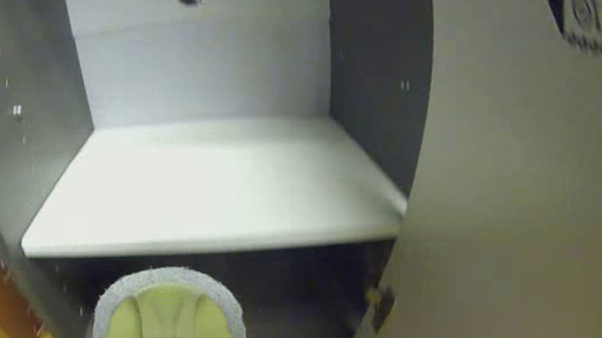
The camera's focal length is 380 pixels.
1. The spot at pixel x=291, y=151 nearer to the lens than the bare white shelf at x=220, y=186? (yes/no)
no
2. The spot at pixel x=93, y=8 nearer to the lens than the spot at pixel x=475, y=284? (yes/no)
no
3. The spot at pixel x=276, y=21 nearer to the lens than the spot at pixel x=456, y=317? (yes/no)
no
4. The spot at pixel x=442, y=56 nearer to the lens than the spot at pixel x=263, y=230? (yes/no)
yes
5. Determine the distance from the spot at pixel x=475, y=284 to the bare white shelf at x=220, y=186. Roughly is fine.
roughly 10 inches
